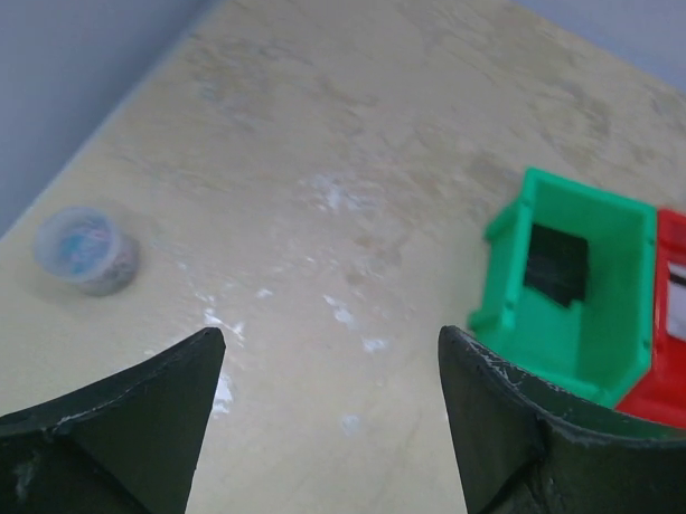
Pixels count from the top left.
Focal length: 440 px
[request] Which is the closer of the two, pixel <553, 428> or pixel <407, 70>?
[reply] Pixel <553, 428>
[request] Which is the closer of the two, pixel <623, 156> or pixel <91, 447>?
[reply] Pixel <91, 447>
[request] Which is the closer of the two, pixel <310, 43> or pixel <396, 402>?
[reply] Pixel <396, 402>
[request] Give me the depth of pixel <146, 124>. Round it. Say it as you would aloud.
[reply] Forty-three centimetres
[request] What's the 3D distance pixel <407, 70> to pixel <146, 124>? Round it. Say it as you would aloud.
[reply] Twenty-eight centimetres
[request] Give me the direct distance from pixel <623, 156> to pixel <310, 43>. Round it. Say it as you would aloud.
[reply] Thirty-seven centimetres
